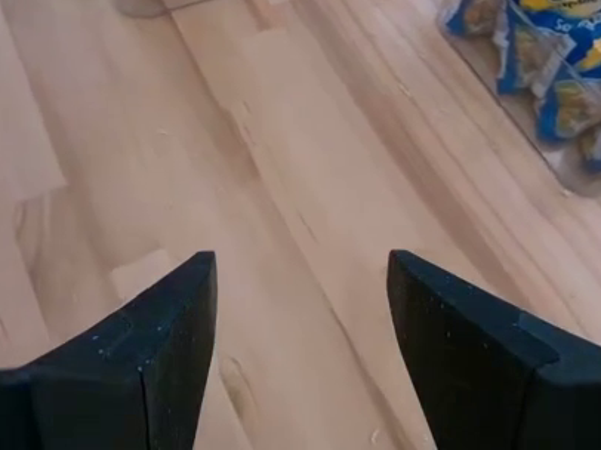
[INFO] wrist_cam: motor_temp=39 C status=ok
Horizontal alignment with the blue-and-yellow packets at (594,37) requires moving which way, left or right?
right
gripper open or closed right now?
Open, fingers apart.
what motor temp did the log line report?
The log line reports a motor temp of 39 C.
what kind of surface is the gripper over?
It's over a light wood-plank surface.
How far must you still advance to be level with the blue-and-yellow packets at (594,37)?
284mm
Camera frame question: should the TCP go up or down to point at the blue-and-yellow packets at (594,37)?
up
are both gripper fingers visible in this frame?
Yes, both fingers are in view.
